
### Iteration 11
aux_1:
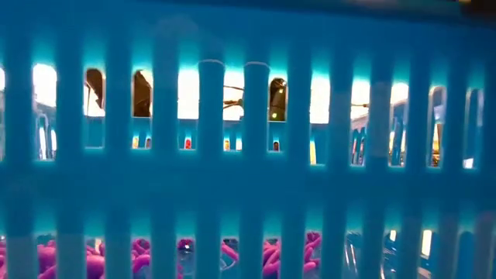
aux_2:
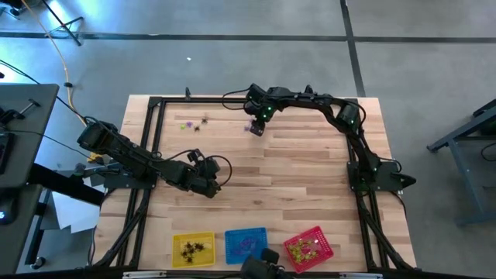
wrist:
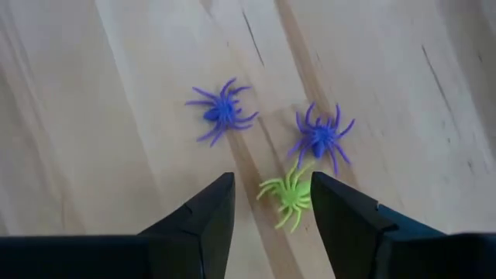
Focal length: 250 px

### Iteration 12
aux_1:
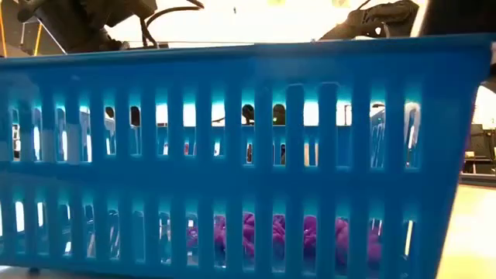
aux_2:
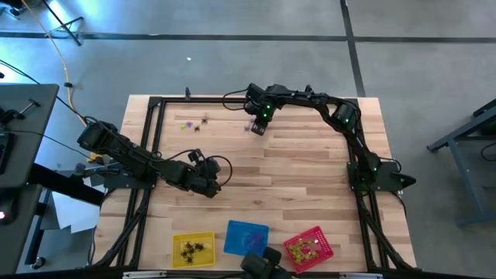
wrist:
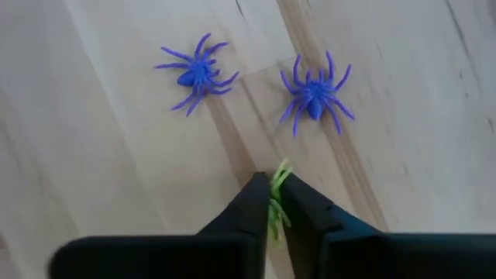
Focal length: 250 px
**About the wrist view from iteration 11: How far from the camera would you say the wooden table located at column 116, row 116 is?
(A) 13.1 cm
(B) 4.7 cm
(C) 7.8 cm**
(A)

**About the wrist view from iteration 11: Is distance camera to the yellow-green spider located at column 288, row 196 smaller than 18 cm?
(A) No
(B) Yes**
(B)

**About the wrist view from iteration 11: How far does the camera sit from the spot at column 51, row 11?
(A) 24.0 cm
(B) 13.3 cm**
(B)

